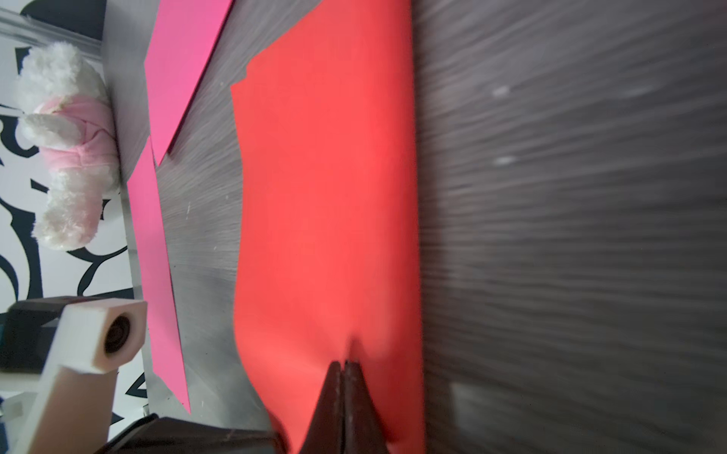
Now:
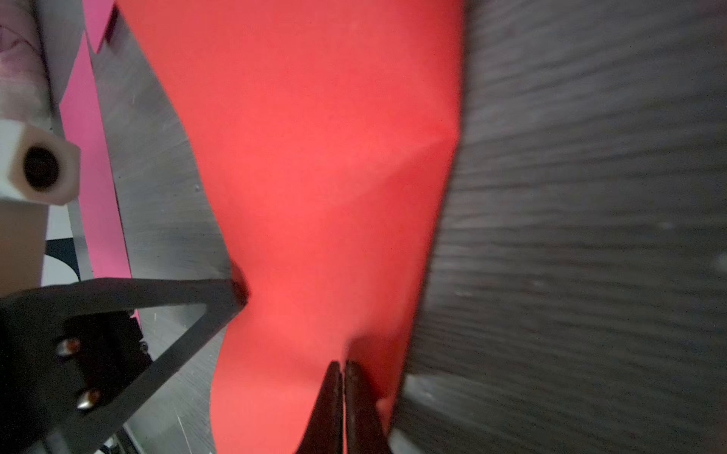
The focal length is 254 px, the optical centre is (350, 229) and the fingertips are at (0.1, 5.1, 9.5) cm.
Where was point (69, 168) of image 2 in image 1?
[138, 325]
